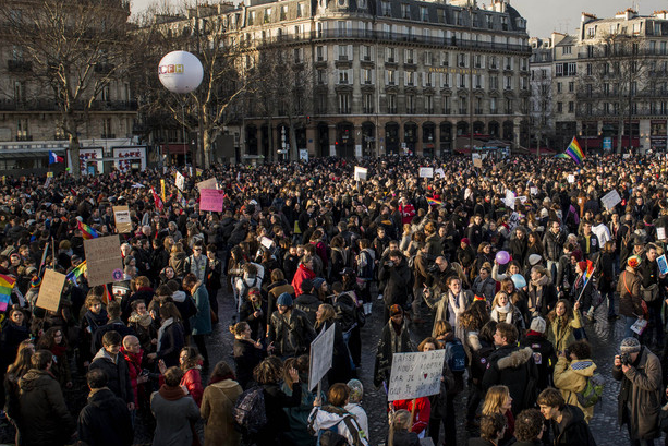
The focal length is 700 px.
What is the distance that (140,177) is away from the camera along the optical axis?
3238 cm

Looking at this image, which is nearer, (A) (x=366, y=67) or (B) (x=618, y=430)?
(B) (x=618, y=430)

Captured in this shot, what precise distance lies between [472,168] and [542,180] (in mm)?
7706

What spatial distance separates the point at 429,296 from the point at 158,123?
59472 millimetres

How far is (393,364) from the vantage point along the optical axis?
5821mm

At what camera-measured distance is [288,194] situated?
18569mm

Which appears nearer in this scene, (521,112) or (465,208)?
(465,208)

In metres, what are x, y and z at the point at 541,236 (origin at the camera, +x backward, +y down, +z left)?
(-12.87, 0.25, -3.93)

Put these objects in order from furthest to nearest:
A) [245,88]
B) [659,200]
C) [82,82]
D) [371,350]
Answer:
[245,88], [82,82], [659,200], [371,350]

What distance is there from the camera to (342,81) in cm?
6390

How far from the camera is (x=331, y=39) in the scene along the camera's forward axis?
62928 millimetres

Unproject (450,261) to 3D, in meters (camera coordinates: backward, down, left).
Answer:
(-13.69, 0.76, -2.32)

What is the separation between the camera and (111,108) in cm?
5322

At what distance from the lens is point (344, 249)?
498 inches

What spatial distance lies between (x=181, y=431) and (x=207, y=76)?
43605mm

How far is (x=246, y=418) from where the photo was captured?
5740mm

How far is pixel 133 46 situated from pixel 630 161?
101ft

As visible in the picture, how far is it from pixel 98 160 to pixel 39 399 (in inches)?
1644

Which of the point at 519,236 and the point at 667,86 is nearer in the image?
the point at 519,236

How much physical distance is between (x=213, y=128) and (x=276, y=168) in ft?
45.9

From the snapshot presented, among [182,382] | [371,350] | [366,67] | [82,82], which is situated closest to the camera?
[182,382]

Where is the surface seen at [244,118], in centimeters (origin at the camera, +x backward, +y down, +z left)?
(-6744, -995, 832)

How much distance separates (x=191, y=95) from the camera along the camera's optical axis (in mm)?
49492
